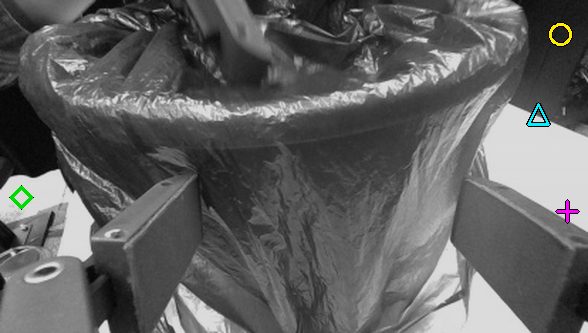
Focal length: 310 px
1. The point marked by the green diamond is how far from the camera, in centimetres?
148.0 cm
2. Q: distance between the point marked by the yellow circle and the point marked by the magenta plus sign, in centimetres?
131.4 cm
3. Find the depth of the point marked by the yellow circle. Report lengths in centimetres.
118.5 cm
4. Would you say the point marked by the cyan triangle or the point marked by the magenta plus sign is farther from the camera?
The point marked by the cyan triangle
